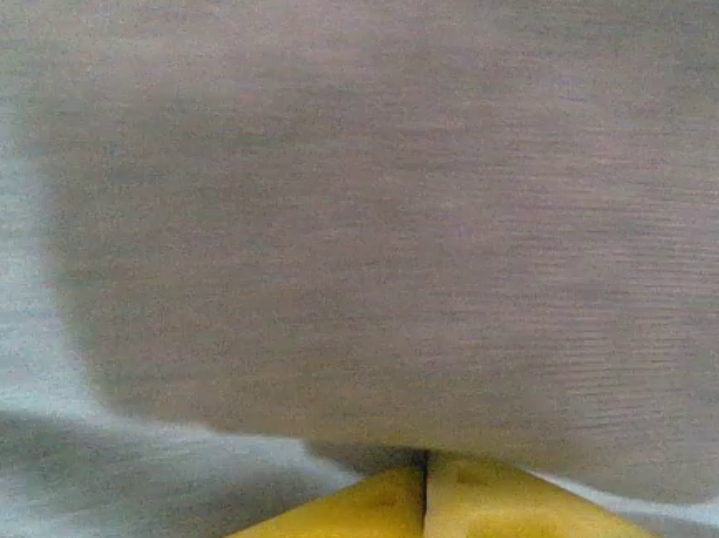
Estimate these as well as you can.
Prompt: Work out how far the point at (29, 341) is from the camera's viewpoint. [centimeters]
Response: 8.1 cm

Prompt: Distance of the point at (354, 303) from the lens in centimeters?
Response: 7.8 cm

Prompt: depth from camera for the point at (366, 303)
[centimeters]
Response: 7.8 cm

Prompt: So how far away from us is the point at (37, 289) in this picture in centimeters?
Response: 7.9 cm

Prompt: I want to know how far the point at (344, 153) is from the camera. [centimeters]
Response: 7.4 cm

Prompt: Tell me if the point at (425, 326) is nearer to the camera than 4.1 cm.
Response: nope

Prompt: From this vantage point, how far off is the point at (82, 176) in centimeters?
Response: 7.5 cm

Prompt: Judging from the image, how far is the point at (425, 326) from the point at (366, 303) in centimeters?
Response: 0.8 cm

